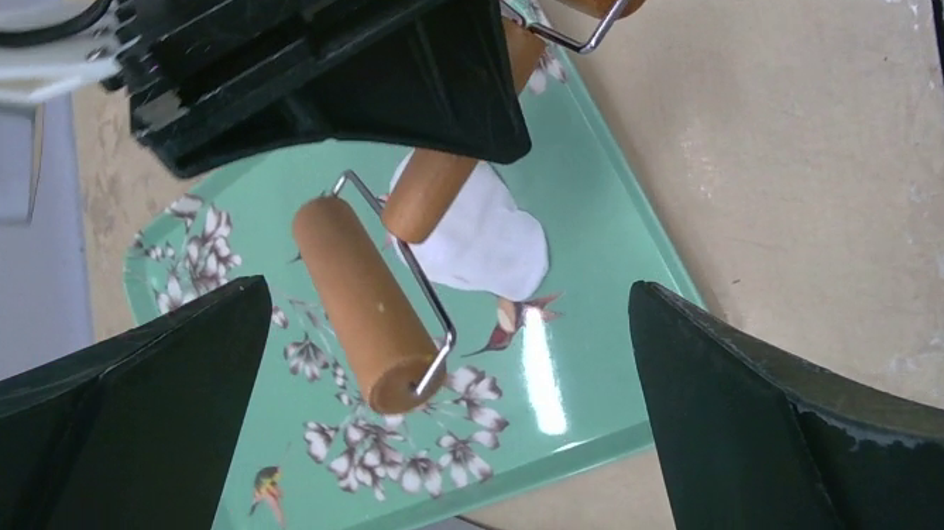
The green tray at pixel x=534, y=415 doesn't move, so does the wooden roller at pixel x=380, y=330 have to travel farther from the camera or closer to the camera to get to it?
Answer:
farther
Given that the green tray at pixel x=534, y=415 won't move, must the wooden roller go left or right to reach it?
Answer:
right
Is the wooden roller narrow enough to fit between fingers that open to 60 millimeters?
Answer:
yes
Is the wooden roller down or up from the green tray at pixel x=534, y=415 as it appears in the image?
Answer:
up
